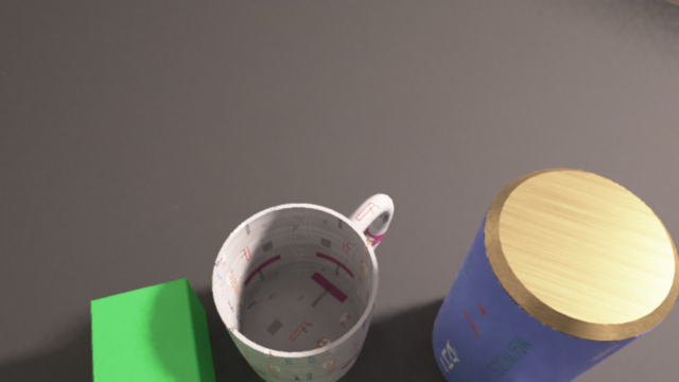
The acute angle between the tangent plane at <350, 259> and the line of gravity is 1 deg.
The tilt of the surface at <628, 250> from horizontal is 0 deg.
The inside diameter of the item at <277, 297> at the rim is 67 millimeters.
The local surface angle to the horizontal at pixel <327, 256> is 87 deg.
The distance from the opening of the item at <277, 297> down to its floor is 66 millimeters.
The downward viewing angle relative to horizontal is 57 deg.
